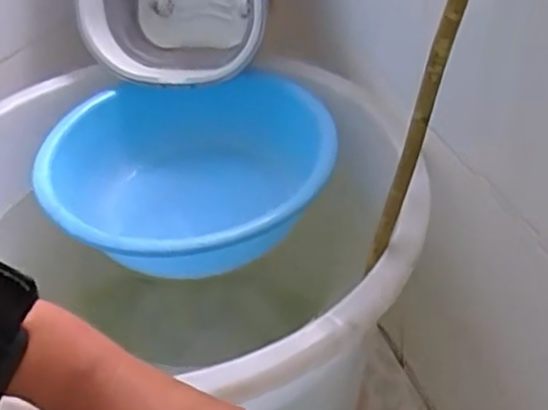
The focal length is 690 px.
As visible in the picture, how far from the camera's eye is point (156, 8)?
101.1cm

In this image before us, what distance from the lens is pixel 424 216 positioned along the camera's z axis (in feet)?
2.25

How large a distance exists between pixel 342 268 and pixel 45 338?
0.57 m

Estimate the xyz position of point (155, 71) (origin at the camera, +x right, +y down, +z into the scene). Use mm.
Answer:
(-157, -177, 920)

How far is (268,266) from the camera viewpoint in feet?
3.07

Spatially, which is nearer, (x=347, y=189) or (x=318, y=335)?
(x=318, y=335)

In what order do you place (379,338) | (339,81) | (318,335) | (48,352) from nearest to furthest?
(48,352), (318,335), (339,81), (379,338)

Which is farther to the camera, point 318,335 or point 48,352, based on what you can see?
point 318,335

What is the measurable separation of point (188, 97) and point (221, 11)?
0.552ft

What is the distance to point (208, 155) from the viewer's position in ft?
3.05

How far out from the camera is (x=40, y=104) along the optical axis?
914 millimetres

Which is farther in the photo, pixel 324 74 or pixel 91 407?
pixel 324 74

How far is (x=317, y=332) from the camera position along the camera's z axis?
1.916ft

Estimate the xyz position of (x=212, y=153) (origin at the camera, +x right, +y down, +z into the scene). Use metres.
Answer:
(-0.082, -0.068, 0.927)

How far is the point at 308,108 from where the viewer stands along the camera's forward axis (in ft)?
2.88

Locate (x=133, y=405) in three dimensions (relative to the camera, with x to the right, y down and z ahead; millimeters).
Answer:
(-68, 97, 336)

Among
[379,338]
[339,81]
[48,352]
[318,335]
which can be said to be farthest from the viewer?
[379,338]

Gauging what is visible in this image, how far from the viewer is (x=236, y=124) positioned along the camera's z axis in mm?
911

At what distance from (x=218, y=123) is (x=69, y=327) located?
23.24 inches

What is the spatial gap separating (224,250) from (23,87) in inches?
15.33

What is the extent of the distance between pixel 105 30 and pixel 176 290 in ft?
1.20

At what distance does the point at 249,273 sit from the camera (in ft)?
3.11

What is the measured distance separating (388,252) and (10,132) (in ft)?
1.80
